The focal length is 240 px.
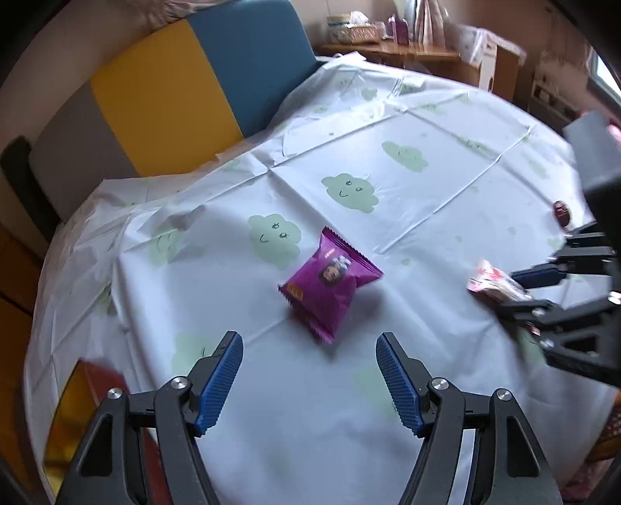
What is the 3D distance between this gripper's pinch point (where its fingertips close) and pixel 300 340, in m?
0.038

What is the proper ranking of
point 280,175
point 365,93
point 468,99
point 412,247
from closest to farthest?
point 412,247, point 280,175, point 468,99, point 365,93

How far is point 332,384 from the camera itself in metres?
0.147

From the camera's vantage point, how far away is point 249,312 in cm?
18.3

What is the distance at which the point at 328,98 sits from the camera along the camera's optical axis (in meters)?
0.586

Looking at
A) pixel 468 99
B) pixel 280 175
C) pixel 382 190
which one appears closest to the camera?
pixel 382 190

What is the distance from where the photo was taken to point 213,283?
0.661 feet

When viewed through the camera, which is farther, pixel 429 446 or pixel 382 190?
pixel 382 190

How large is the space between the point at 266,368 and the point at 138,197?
23.48 inches

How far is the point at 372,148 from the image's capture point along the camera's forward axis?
26.4 cm

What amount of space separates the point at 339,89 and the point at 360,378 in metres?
0.754

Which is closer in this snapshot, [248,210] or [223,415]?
[223,415]

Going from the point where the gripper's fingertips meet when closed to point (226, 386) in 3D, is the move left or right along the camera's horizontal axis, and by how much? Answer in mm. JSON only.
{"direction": "left", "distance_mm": 35}

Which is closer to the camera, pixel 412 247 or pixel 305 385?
pixel 305 385

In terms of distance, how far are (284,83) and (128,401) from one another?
2.955 ft

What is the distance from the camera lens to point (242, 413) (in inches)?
5.65

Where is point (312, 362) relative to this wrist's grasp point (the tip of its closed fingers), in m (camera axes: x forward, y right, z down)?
(0.026, 0.003, 0.027)

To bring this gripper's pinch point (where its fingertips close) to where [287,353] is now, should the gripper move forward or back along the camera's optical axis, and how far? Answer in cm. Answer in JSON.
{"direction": "forward", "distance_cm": 3.2}

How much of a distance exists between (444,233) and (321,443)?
0.641 ft

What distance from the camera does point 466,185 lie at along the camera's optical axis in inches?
8.43

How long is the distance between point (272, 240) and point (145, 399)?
17.1cm

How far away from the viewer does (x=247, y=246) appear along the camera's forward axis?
0.215 m

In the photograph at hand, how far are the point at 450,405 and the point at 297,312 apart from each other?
12.9 cm

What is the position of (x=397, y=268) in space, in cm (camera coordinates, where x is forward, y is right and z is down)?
(18.1, 7.0, -0.3)

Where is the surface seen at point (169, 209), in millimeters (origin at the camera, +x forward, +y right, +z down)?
(272, -185, -83)

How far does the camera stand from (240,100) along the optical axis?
24.15 inches

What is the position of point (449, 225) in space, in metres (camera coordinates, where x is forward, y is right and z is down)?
(0.193, 0.131, -0.043)
